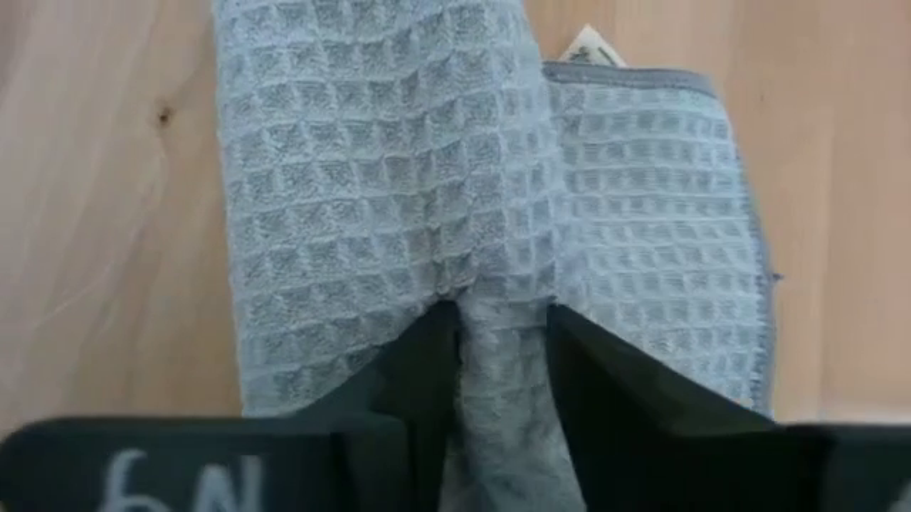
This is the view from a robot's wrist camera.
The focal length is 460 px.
Prompt: Determine how far the end effector tips are from the grey towel at (497, 320). Report lengths in mm. Just the number.
Response: 8

